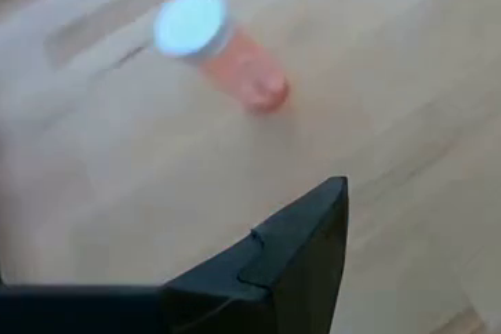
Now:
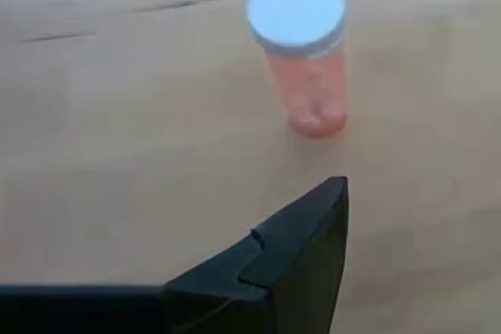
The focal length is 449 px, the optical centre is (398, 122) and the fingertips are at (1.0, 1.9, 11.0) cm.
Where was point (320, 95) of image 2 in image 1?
[258, 76]
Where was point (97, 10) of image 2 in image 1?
[76, 84]
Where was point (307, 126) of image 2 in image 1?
[260, 105]
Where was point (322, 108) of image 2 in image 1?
[265, 86]
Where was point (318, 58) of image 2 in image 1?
[219, 53]
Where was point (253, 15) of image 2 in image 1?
[163, 41]
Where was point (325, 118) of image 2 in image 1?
[271, 92]
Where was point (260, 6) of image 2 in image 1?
[165, 32]
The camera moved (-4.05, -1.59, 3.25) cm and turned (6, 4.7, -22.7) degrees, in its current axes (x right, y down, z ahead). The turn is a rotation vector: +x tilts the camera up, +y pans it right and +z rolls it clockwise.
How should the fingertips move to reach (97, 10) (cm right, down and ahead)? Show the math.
Match in image 1: (76, 84)
Lens distortion: small
Corrected for the turn = (76, 84) rotated by (-6, -4.7, 22.7) degrees = (57, -5)
Shift in x = 57 - 97 = -40 px
Pixels from centre = 57 - 398 = -341 px
Depth = (focal length · move right - pixels from centre · move ahead) / shift = (449 · (-4.05) - (-341) · 3.25) / (-40) = (-1818.45 - (-1108.25)) / (-40) = -710.2 / (-40) = 17.8 cm
Right of the camera ≈ -12.1 cm
Down from the camera ≈ -4.5 cm
From the fingertips = (right, down, depth) - fingertips = (-12.1, -4.5, 17.8) - (1.0, 1.9, 11.0) = (-13.1, -6.4, 6.8) cm
Would closing now pinch that exact spot? no
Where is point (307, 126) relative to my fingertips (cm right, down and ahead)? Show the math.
Match in image 1: (260, 105)
Lens distortion: small
Corrected for the turn = (260, 105) rotated by (-6, -4.7, 22.7) degrees = (229, 90)
Shift in x = 229 - 307 = -78 px
Pixels from centre = 229 - 398 = -169 px
Depth = (focal length · move right - pixels from centre · move ahead) / shift = (449 · (-4.05) - (-169) · 3.25) / (-78) = (-1818.45 - (-549.25)) / (-78) = -1269.2 / (-78) = 16.3 cm
Right of the camera = (x - centre x) · depth / focal length = (307 - 398) · 16.3 / 449 = -3.3 cm
Down from the camera = (y - centre y) · depth / focal length = (126 - 122) · 16.3 / 449 = 0.1 cm
From the fingertips = (right, down, depth) - fingertips = (-3.3, 0.1, 16.3) - (1.0, 1.9, 11.0) = (-4.3, -1.8, 5.3) cm
Would closing now pinch that exact spot? no
